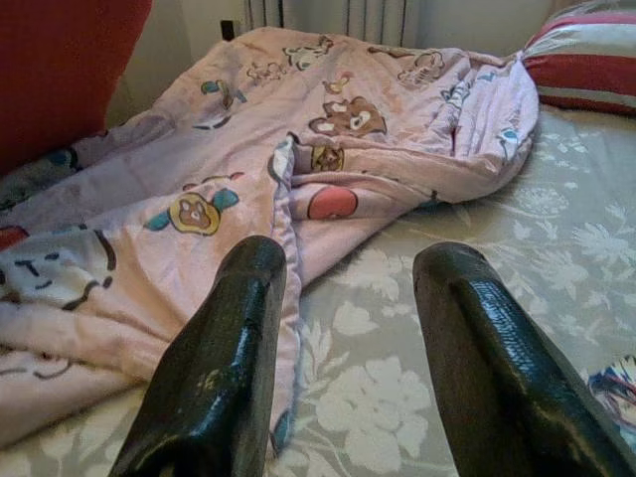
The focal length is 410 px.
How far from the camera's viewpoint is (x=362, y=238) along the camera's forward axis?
57.1 centimetres

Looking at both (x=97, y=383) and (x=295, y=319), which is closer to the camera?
(x=97, y=383)

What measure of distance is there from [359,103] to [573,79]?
0.491 metres

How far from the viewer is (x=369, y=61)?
111.9 cm

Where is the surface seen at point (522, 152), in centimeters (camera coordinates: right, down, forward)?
(36.0, -16.0, 72.1)

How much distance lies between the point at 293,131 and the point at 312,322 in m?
0.472

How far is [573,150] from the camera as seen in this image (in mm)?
797

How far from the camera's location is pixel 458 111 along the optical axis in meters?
0.856

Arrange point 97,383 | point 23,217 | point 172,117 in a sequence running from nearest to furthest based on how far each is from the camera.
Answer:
point 97,383 < point 23,217 < point 172,117

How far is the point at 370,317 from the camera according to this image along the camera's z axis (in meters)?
0.486

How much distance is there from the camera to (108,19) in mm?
569

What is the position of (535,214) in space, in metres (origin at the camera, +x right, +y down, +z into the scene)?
(0.342, -0.044, 0.644)

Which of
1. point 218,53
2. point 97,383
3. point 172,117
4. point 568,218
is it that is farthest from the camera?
point 218,53

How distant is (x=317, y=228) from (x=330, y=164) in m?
0.122

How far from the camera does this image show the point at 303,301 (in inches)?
19.72

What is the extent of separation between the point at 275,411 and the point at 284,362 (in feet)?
0.181

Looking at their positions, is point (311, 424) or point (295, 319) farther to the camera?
point (295, 319)

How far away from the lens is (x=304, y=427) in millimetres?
384

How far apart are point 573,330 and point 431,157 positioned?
29.7 centimetres

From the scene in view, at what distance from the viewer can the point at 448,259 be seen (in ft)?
0.291

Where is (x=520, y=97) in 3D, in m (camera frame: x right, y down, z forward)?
(0.427, -0.311, 0.862)

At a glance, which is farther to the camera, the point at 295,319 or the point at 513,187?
the point at 513,187

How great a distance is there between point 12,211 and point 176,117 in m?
0.348
